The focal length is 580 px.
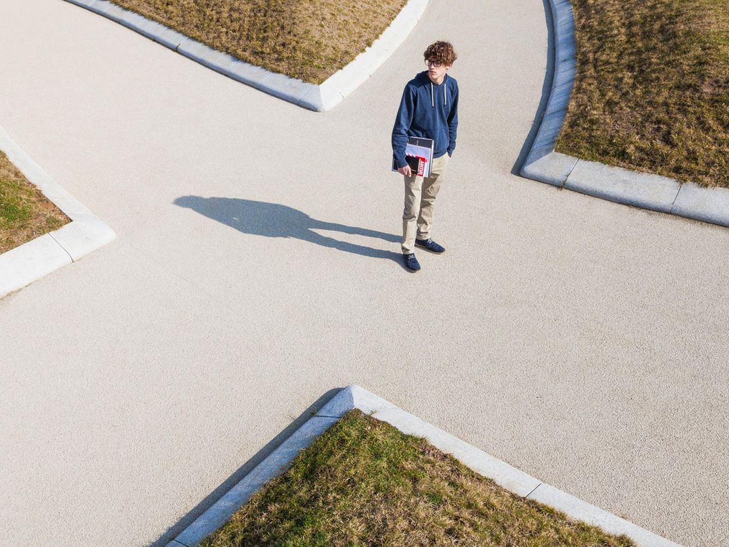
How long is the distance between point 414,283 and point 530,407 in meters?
1.84

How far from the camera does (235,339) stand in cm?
549

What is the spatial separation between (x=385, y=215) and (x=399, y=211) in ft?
0.62

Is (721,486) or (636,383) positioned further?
(636,383)

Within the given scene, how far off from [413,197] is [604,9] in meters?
7.75

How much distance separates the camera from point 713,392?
4.75 m

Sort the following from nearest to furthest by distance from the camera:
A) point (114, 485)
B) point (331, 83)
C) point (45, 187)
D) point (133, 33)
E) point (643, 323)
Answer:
point (114, 485)
point (643, 323)
point (45, 187)
point (331, 83)
point (133, 33)

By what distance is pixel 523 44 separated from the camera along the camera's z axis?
35.9 ft

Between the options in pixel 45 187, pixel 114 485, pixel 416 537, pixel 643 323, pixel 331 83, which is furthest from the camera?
pixel 331 83

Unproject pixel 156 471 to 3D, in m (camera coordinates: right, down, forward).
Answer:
(-1.59, 1.51, 4.43)

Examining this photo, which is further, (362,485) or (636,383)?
(636,383)

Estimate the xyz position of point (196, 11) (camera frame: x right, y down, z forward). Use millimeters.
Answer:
(-3443, -5360, 11827)

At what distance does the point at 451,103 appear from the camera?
5619mm

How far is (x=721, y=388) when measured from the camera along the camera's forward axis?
477 centimetres

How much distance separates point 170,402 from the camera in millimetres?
4937

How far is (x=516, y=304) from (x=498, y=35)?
24.9 feet

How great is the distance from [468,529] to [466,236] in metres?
3.70

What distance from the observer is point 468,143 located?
8.33 m

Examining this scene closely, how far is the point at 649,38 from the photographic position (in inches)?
369

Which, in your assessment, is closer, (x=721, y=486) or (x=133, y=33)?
(x=721, y=486)

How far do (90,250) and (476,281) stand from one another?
14.2ft

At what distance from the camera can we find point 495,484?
4.05m

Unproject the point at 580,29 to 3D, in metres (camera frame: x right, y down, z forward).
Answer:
(3.96, -4.46, 10.60)
